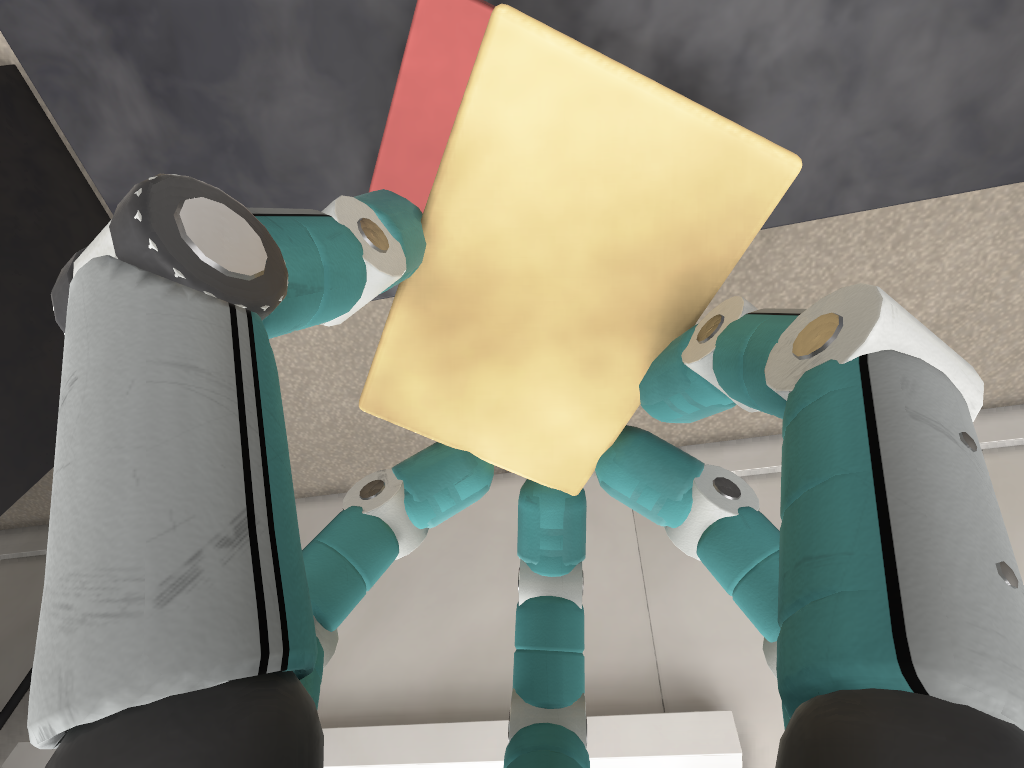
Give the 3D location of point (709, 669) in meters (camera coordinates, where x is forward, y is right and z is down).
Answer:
(0.789, 0.278, 0.403)

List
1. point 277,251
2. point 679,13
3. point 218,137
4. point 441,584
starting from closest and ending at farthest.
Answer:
1. point 277,251
2. point 679,13
3. point 218,137
4. point 441,584

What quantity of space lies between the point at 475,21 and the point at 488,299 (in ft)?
0.716

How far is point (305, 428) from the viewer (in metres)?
1.184

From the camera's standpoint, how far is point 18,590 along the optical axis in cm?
125.0

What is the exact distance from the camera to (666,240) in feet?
0.350

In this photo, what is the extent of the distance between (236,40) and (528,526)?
1.040 ft

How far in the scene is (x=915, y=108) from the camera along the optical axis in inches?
11.98

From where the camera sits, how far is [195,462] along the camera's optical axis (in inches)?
1.83

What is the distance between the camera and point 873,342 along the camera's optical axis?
6.4 centimetres

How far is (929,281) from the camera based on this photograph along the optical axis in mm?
924

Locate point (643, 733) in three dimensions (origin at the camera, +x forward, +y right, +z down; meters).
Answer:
(0.685, 0.161, 0.428)

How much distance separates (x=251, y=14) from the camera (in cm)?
29.8

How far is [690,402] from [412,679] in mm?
907

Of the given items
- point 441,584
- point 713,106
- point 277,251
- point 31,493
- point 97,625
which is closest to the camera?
point 97,625

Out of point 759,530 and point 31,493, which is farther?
point 31,493

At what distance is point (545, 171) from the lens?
0.337 feet

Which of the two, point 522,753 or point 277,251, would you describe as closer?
point 277,251

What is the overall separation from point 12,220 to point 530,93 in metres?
0.999

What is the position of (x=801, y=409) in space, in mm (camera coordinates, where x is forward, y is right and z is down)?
(66, 34, 3)

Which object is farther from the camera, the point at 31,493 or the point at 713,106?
the point at 31,493

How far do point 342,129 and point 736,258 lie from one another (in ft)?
0.954

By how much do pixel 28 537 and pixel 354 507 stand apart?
174.2 centimetres
